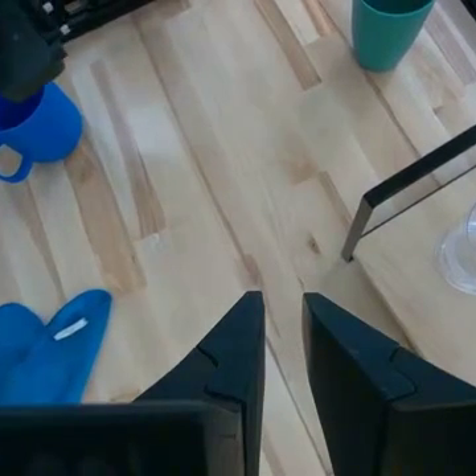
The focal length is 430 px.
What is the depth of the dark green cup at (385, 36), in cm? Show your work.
Actual size ~ 6.3 cm
Edges: (352, 36), (417, 36)
Size in the image = 417 - 352 = 65 px
Distance from the camera = focal length * actual size / size in the image = 430 * 6.3 / 65 = 41.7 cm
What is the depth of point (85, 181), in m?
0.488
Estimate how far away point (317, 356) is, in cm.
9.3
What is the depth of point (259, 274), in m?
0.440
